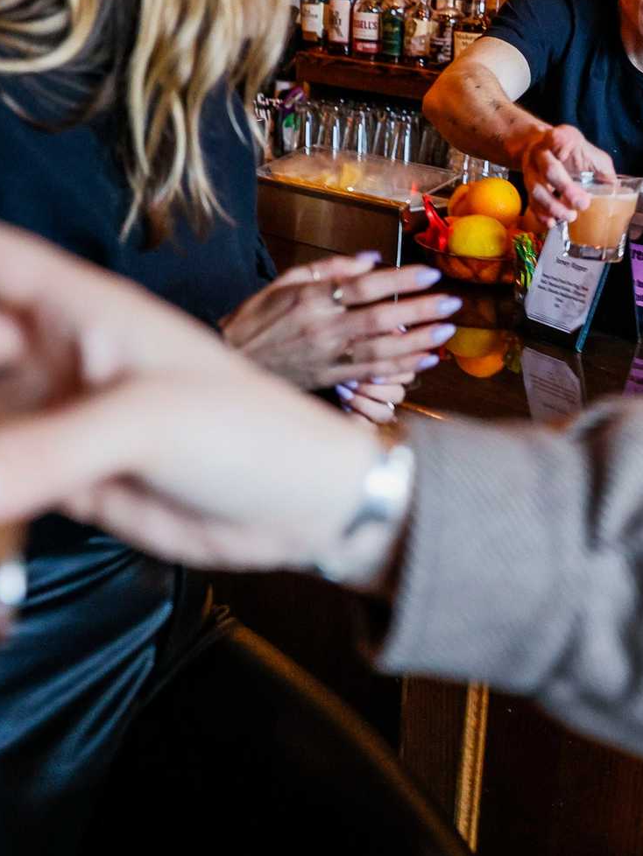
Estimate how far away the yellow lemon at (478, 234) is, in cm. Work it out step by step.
Edges: (448, 237), (508, 237)
Physical size ≈ 11.8 cm
Apparent size = 508 − 448 = 60 px
Focal length ≈ 1250 px
Depth = focal length × physical size ÷ apparent size = 1250 × 11.8 ÷ 60 = 245.8 cm
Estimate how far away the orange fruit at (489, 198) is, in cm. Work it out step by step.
Edges: (464, 202), (522, 202)
Physical size ≈ 11.7 cm
Apparent size = 522 − 464 = 58 px
Depth = focal length × physical size ÷ apparent size = 1250 × 11.7 ÷ 58 = 252.2 cm
